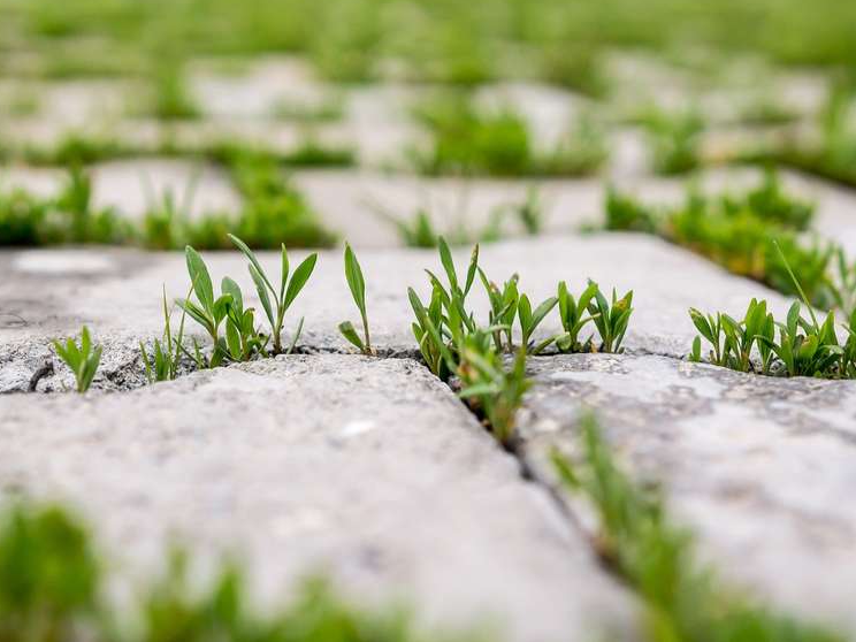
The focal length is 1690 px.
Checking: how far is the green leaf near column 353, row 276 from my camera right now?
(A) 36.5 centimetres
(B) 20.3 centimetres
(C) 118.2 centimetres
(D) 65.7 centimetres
A
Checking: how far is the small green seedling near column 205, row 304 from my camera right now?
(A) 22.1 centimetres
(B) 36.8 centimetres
B
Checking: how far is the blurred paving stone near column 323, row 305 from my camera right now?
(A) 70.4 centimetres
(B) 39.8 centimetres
B
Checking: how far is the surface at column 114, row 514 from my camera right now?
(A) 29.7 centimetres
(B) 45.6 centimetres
A
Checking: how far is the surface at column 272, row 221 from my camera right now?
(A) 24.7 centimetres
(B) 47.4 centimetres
B
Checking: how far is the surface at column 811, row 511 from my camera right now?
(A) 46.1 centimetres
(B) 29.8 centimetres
B
